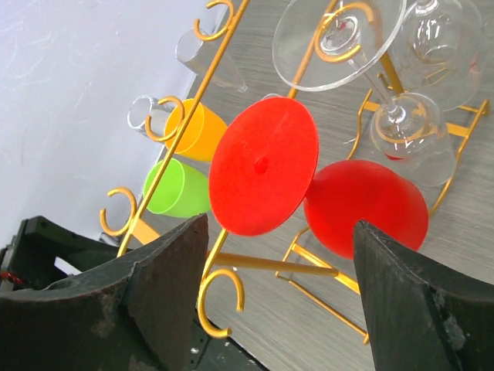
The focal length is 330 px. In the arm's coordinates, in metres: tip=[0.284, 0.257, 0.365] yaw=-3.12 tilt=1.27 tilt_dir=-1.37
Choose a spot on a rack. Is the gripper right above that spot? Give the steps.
Rack: at (136, 228)
Spot straight below the gripper: (286, 227)
Gap right in the image ≈ -0.123 m
Gap up in the image ≈ 0.015 m
Image right, in the arm's axes = (cos(yaw), sin(yaw)) = (cos(-3.12), sin(-3.12)) = (-1.000, -0.022)
Image up, in the arm's axes = (-sin(yaw), cos(yaw)) = (0.022, -1.000)
Move = gap right * image right + gap up * image up = -0.123 * (-1.000, -0.022) + 0.015 * (0.022, -1.000) = (0.123, -0.012) m
Goal = tip + move = (0.284, 0.257) + (0.123, -0.012) = (0.407, 0.245) m
Length of the move = sqrt(0.123^2 + (-0.012)^2) = 0.124 m
Lined up (within 0.02 m)? 0.124 >= 0.02, so no
